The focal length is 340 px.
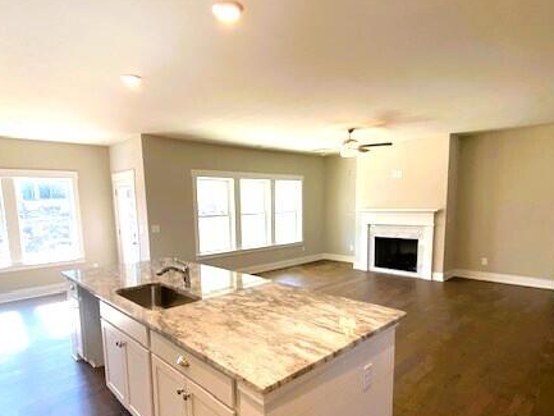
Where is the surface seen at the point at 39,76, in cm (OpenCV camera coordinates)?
(-199, -108, 283)

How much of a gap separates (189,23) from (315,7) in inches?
29.1

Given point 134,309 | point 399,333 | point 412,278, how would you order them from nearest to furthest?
1. point 134,309
2. point 399,333
3. point 412,278

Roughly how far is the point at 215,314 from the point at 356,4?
189cm

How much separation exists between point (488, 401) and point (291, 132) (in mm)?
4226

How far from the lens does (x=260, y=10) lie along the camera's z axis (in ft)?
6.70

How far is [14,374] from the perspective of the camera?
2816 millimetres

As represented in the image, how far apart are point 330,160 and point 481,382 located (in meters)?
6.54

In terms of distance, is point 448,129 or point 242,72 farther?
point 448,129

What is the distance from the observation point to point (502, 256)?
20.3 ft

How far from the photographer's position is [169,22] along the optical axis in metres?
2.12

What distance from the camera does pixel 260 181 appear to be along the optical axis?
7445 millimetres

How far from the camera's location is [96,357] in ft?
9.81

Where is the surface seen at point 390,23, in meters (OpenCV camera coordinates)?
(0.68, -1.10, 2.26)

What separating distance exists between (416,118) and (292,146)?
2.65 metres

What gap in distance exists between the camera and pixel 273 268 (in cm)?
758

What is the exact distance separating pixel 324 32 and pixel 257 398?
85.1 inches

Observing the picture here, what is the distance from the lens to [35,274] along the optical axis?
5383 millimetres

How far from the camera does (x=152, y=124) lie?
475 centimetres

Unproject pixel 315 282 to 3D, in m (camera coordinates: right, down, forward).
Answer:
(0.69, 1.41, 6.34)

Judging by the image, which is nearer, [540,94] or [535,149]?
[540,94]

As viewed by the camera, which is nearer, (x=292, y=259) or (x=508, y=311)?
(x=508, y=311)

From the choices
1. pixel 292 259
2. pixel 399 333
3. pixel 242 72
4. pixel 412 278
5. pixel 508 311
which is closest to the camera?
pixel 242 72
